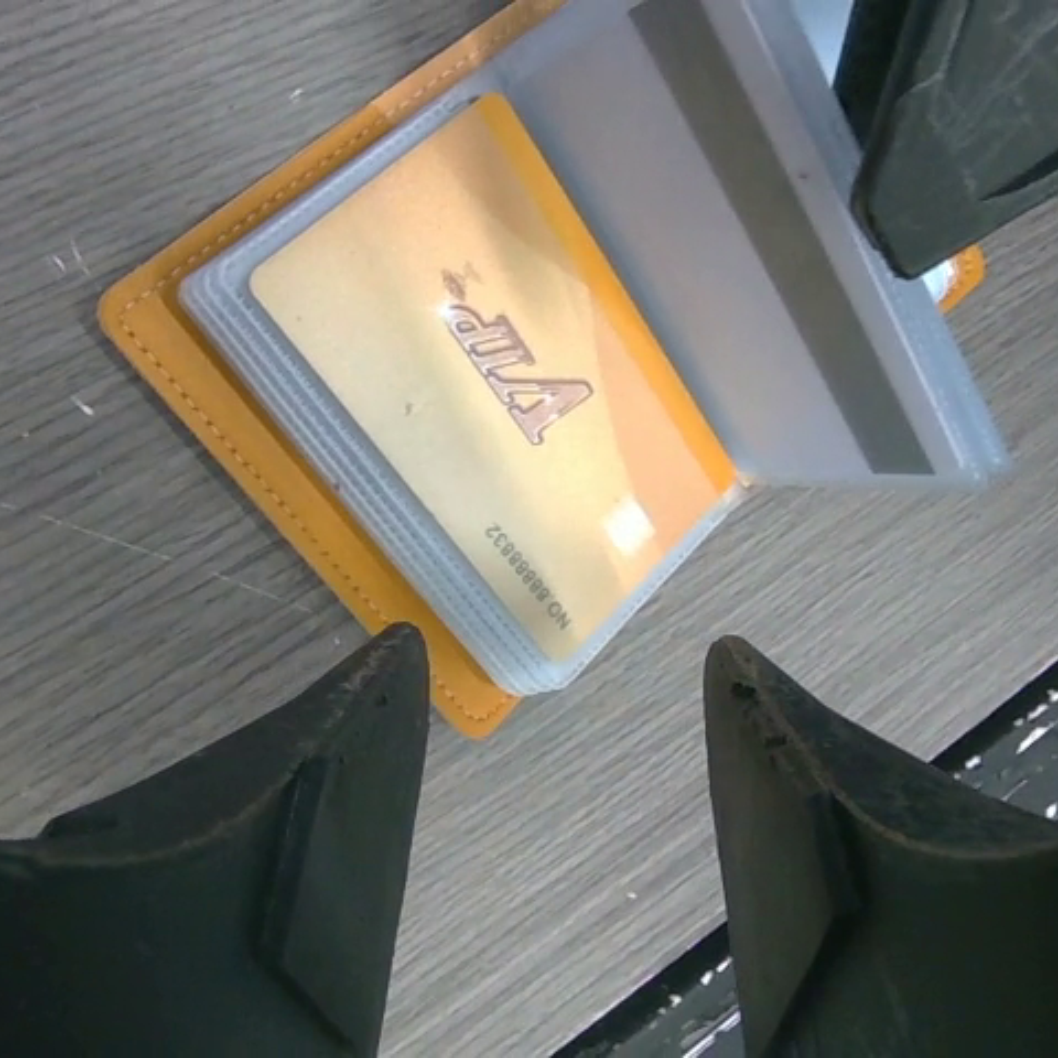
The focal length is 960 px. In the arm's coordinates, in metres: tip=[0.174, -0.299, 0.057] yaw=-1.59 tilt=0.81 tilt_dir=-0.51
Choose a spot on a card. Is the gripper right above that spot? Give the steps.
Card: at (444, 296)
Spot straight below the gripper: (505, 614)
Offset right in the picture: about -0.010 m
Offset up in the picture: about 0.055 m
Picture right, in the arm's axes = (cos(yaw), sin(yaw)) = (cos(-1.59), sin(-1.59)) = (-0.019, -1.000)
Picture up, in the arm's axes = (-sin(yaw), cos(yaw)) = (1.000, -0.019)
Move = offset right * picture right + offset up * picture up = -0.010 * (-0.019, -1.000) + 0.055 * (1.000, -0.019) = (0.055, 0.009) m
Goal = tip + move = (0.174, -0.299) + (0.055, 0.009) = (0.229, -0.290) m
Length of the move = sqrt(0.055^2 + 0.009^2) = 0.056 m
Lined up (within 0.02 m)? 0.056 >= 0.02, so no
